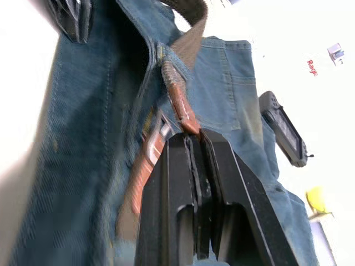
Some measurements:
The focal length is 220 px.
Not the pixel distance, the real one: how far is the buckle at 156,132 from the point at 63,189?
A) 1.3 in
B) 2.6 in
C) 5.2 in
B
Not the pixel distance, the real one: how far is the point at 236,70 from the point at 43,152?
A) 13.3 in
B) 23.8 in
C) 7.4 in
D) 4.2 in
A
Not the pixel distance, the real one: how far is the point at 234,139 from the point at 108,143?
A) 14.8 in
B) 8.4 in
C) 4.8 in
B
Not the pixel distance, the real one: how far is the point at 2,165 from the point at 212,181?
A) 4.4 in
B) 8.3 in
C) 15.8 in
A
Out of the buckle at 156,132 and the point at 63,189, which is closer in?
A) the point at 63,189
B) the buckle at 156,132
A
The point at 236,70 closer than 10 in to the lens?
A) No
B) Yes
A
